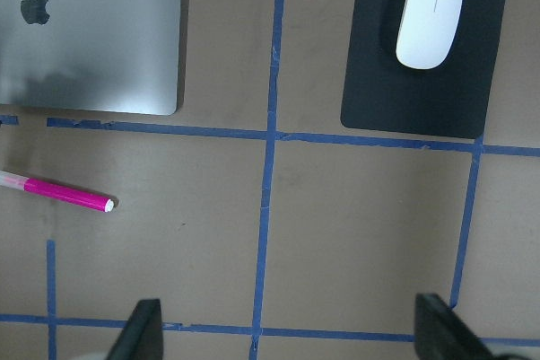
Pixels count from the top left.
<question>Determine whether the mouse is within 90 cm of the end-effector fingertips.</question>
<answer>yes</answer>
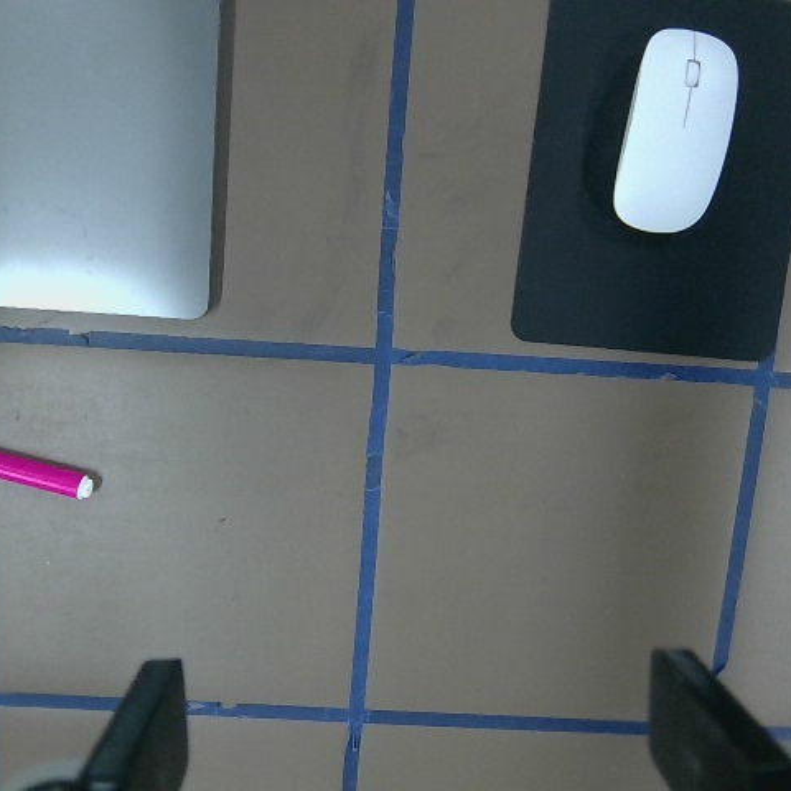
<question>Determine whether the mouse is within 21 cm of the end-effector fingertips.</question>
<answer>no</answer>
